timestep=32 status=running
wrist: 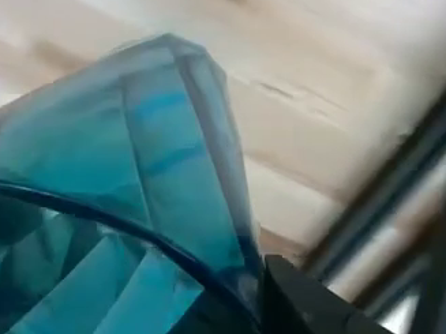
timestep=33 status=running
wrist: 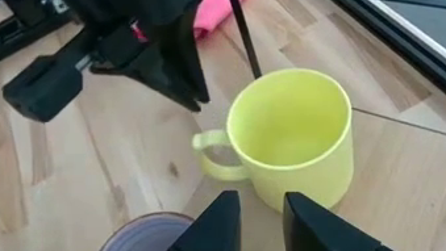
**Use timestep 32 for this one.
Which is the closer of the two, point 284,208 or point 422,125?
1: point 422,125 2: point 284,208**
1

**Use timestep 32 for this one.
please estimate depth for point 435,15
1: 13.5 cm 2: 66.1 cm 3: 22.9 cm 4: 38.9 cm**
3

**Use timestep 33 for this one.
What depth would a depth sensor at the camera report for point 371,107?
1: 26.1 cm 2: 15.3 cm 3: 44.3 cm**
3

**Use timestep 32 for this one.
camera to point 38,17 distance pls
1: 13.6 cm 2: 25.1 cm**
2

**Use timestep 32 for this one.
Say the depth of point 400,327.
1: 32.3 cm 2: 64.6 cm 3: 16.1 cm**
1

